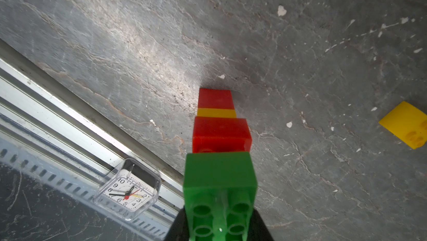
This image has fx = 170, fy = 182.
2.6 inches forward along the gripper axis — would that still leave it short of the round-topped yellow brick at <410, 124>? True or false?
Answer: true
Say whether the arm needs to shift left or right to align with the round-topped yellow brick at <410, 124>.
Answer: right
